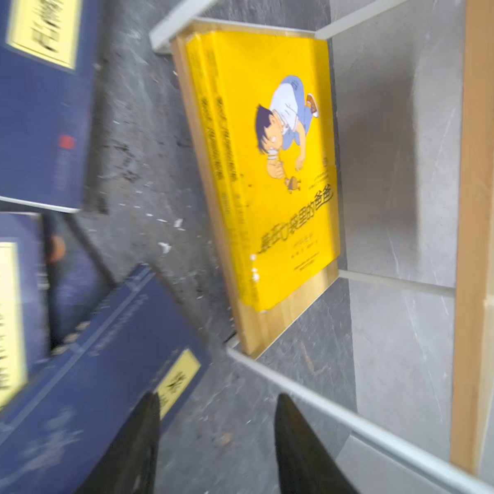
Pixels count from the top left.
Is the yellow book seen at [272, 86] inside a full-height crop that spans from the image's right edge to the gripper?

yes

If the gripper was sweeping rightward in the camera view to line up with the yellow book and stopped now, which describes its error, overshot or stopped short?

stopped short

